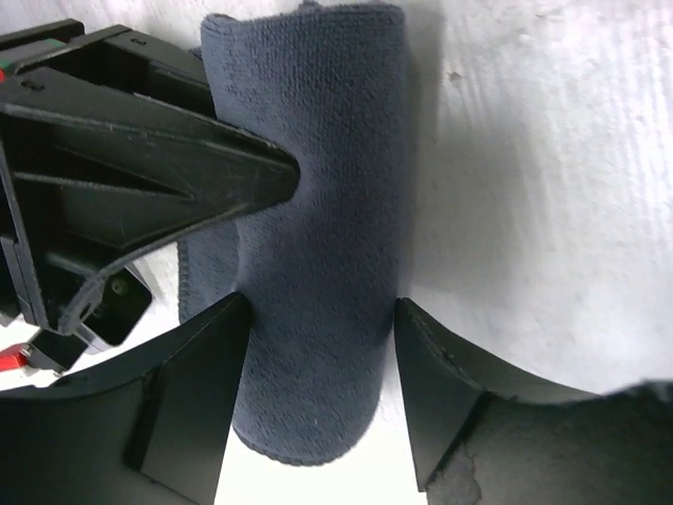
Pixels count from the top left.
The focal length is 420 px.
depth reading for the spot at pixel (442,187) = 14.6 centimeters.
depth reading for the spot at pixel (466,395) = 6.8 centimeters.
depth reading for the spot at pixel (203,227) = 13.7 centimeters.
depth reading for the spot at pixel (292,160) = 12.2 centimeters.
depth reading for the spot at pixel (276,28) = 10.4 centimeters.
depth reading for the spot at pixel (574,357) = 14.9 centimeters.
